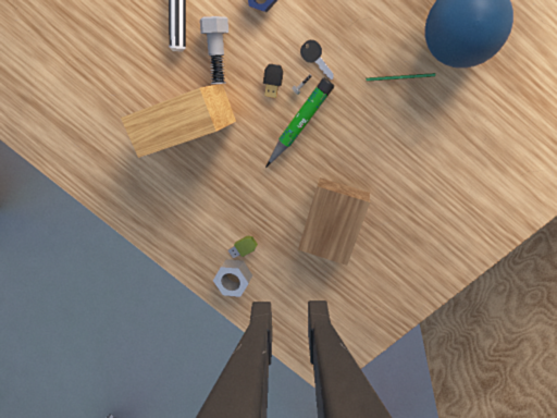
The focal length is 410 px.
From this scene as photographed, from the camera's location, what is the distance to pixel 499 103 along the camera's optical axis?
38.4 centimetres

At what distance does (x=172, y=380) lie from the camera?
1.626 metres

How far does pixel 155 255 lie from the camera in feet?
1.711

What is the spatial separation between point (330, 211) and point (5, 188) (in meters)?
1.463

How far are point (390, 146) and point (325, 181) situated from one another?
0.245 ft

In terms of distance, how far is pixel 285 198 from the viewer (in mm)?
460

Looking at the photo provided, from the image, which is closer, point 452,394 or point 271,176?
point 271,176

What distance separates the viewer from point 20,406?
6.144ft

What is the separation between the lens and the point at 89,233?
145.5cm

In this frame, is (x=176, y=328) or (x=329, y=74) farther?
(x=176, y=328)

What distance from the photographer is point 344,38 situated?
0.391 metres

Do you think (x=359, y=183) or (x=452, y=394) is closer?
(x=359, y=183)

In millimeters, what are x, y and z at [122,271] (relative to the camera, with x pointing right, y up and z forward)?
(-569, -228, 1485)

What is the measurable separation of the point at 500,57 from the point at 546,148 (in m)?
0.099

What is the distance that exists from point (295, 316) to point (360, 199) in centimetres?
18.7

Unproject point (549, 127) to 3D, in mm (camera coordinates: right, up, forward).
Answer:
(255, 76, 383)

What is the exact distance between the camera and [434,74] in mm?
384
